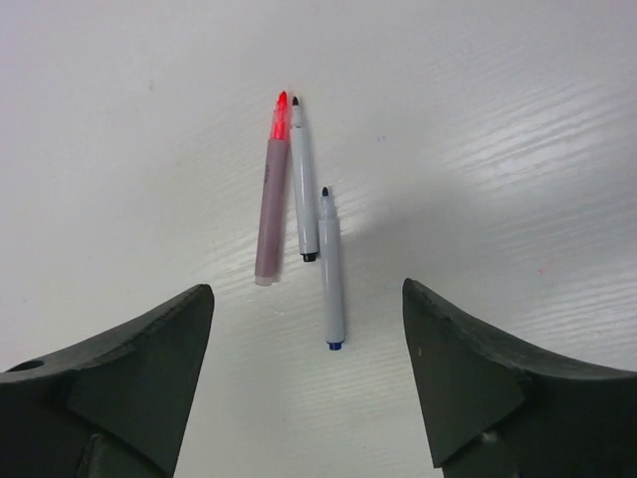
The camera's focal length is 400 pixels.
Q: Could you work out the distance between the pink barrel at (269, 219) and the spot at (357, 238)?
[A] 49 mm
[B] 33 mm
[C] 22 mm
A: A
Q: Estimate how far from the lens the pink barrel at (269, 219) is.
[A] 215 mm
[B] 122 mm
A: A
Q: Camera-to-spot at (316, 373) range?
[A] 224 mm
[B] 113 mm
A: A
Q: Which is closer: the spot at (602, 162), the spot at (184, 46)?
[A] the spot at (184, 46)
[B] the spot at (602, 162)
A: B
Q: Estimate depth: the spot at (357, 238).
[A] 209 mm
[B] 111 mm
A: A
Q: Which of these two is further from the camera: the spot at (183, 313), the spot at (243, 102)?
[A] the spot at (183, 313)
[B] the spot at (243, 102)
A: B
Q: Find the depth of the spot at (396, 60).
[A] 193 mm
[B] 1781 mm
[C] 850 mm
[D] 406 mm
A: A
